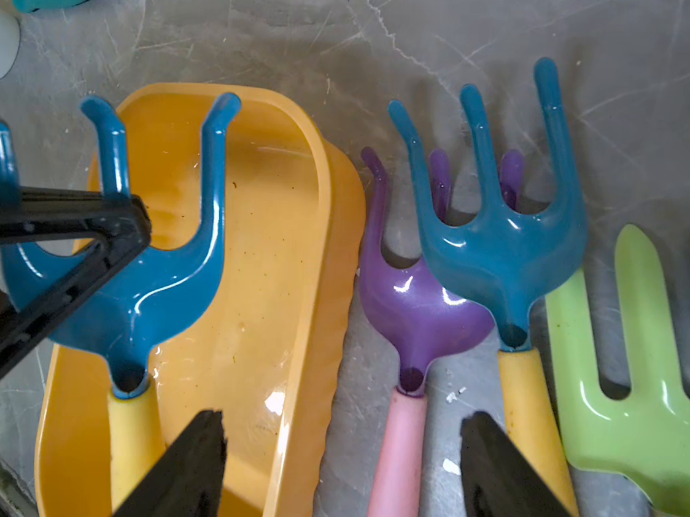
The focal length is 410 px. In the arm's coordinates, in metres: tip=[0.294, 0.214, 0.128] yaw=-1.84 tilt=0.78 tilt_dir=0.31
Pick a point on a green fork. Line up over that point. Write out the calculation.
Green fork: at (651, 436)
Spot straight below the gripper: (453, 351)
Offset right in the image ~ 0.075 m
Offset up in the image ~ -0.024 m
Image right, in the arm's axes = (cos(yaw), sin(yaw)) = (cos(-1.84), sin(-1.84)) = (-0.266, -0.964)
Image up, in the arm's axes = (-sin(yaw), cos(yaw)) = (0.964, -0.266)
Move = offset right * image right + offset up * image up = 0.075 * (-0.266, -0.964) + (-0.024) * (0.964, -0.266) = (-0.043, -0.066) m
Target = tip + move = (0.294, 0.214) + (-0.043, -0.066) = (0.251, 0.148) m
Length of the move = sqrt((-0.043)**2 + (-0.066)**2) = 0.079 m
Already lined up (within 0.02 m)? 0.079 >= 0.02, so no
